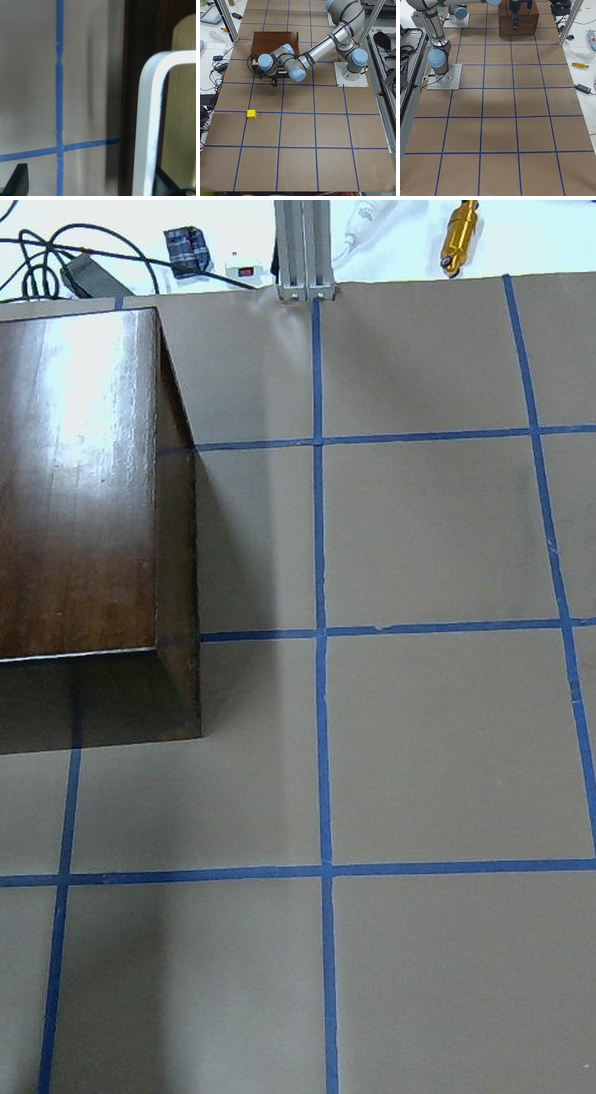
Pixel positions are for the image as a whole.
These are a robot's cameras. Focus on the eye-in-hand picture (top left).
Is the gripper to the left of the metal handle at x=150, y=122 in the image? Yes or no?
yes
